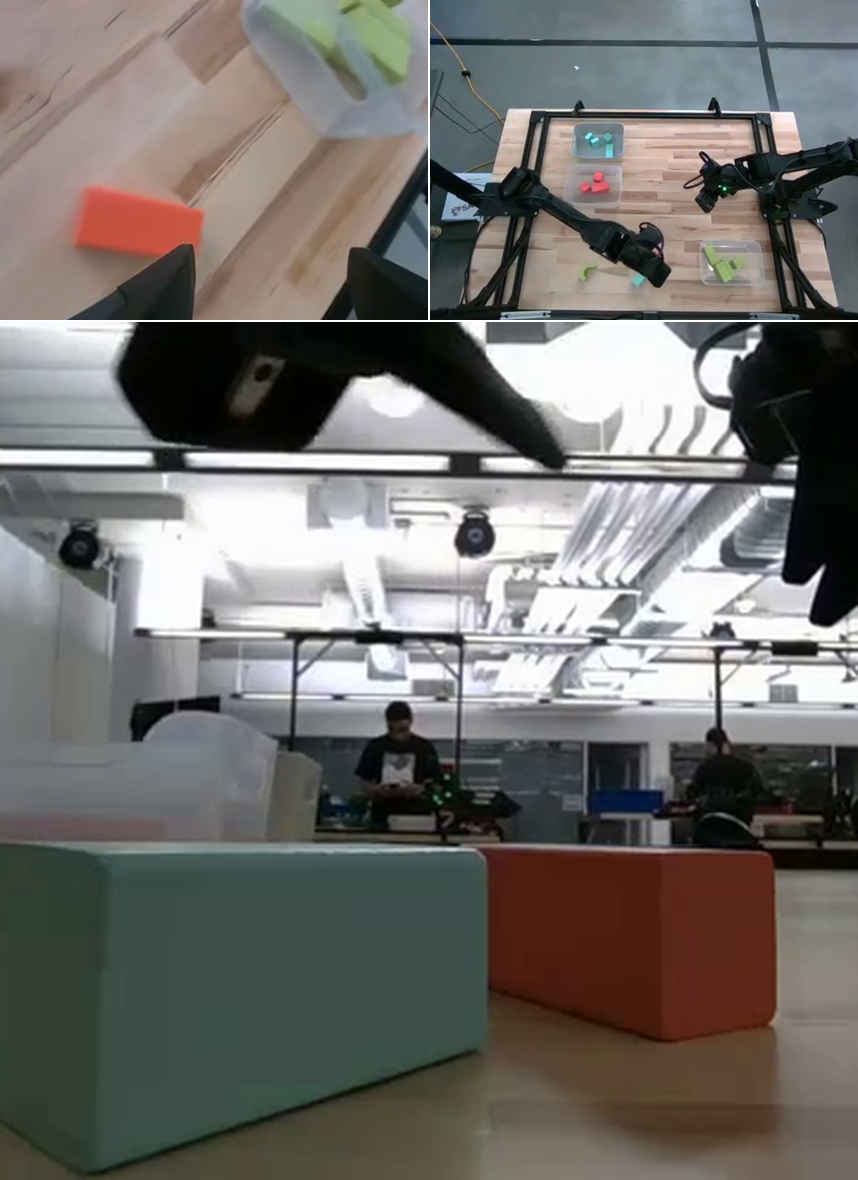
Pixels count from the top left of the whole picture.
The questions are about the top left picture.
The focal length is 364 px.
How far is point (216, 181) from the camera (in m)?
0.239
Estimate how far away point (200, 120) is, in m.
0.235
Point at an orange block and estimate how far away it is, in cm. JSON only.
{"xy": [138, 221], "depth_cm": 18.4}
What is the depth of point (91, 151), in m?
0.202
